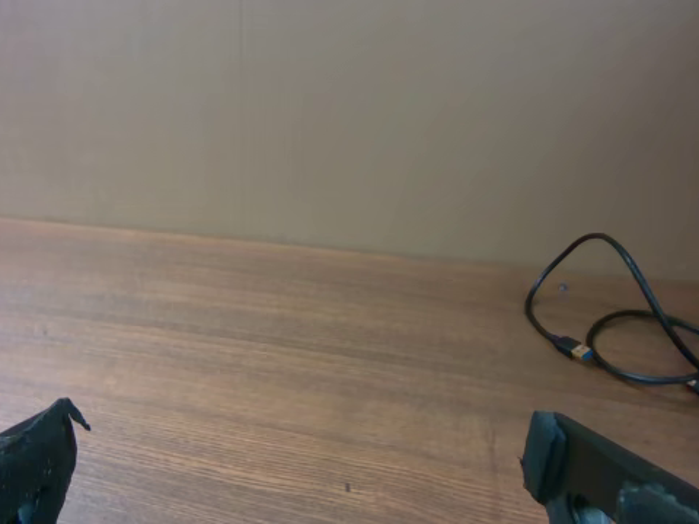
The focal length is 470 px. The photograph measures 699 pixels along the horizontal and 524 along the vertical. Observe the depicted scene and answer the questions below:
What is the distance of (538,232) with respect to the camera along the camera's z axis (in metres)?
0.61

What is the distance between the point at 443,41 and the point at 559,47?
12.2cm

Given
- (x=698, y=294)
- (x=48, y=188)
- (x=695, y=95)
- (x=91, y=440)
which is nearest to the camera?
(x=91, y=440)

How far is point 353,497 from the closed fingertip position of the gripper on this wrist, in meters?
0.23

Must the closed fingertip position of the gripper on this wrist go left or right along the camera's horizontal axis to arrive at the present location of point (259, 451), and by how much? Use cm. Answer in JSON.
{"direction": "left", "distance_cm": 5.3}

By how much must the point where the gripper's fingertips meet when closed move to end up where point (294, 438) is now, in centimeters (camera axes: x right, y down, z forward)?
(-3.1, 9.2, 24.0)

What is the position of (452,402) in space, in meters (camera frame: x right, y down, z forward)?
(0.081, 0.111, 0.382)

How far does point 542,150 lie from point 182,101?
1.453 ft

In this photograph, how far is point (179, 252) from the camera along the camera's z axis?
60.3 cm

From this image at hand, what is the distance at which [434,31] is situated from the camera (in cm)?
52.7

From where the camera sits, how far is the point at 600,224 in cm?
59.6

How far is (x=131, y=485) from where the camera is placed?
0.29 m

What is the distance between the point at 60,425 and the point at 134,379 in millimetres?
324

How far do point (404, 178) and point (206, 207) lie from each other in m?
0.27

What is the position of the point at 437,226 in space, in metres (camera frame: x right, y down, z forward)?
(0.112, -0.046, 0.619)

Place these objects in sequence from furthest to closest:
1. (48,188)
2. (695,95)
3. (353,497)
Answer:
(48,188) > (695,95) > (353,497)

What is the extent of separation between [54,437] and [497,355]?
1.343 ft

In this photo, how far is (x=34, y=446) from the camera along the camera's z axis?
0.08 meters

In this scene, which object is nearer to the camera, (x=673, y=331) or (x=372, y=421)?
(x=372, y=421)

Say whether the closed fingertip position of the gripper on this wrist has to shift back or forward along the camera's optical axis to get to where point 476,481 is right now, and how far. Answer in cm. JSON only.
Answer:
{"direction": "forward", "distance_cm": 22.0}

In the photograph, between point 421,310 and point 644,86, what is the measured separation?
13.35 inches

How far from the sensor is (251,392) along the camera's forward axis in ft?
1.23

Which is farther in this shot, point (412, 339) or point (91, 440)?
point (412, 339)

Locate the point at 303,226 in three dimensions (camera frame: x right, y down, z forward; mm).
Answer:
(-63, -48, 638)

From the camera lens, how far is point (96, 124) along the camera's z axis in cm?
60.9

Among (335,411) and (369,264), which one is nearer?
(335,411)

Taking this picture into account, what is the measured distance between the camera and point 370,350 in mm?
438
